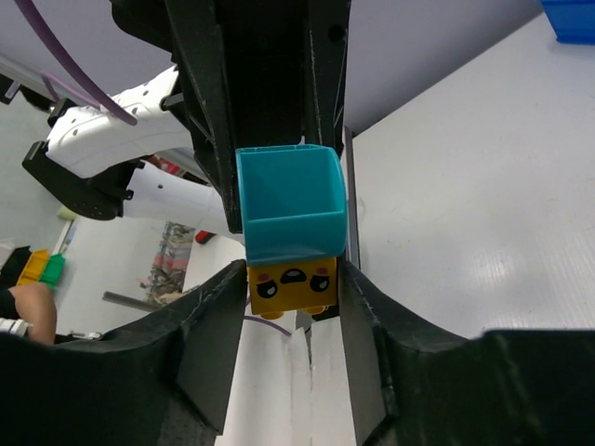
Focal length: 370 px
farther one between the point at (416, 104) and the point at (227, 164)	the point at (416, 104)
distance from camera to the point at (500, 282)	40.9 centimeters
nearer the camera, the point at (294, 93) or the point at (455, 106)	the point at (294, 93)
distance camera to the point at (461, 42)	59.2 centimeters
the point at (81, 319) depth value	203.2 centimeters
